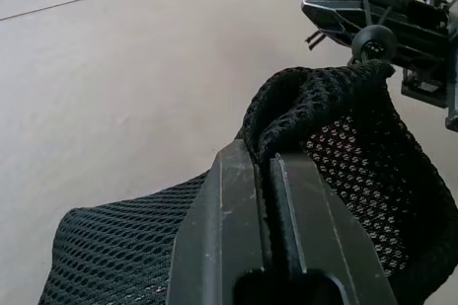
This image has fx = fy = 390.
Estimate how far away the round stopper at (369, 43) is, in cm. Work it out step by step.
Real size ~ 2.0 cm
Edge pixels: (352, 42), (396, 45)
Size in the image = sqrt((396 - 352)**2 + (45 - 42)**2) = 44 px
Depth = focal length * real size / size in the image = 390 * 2.0 / 44 = 17.7 cm
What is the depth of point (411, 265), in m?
0.105
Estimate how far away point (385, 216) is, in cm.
11.6
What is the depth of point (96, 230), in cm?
13.3
